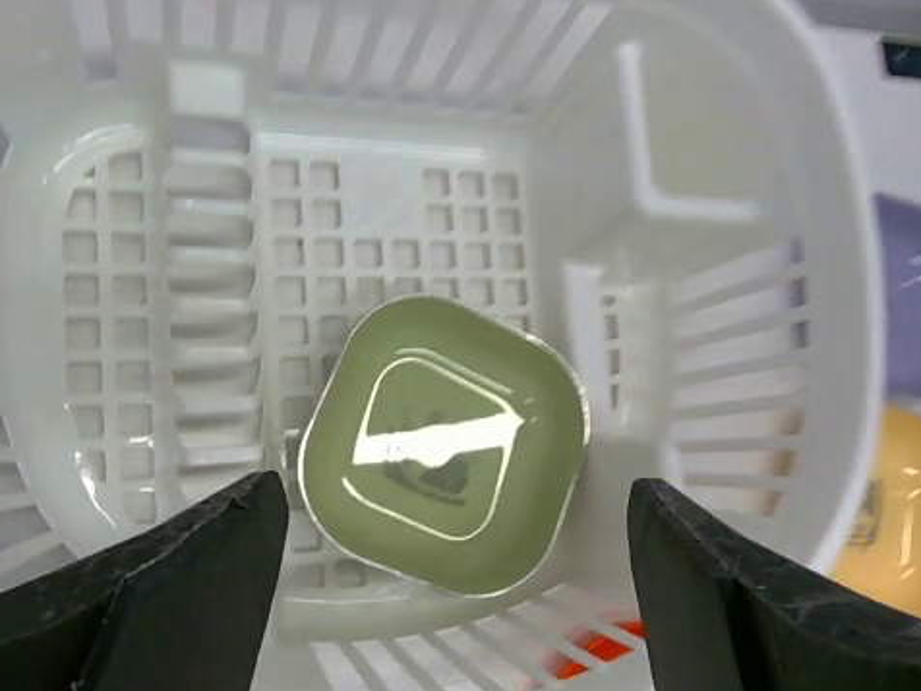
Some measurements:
In the left-right direction, the green plate at (444, 442) is displaced from the claw by 15 mm left.
The camera sees the green plate at (444, 442) at a depth of 391 mm.
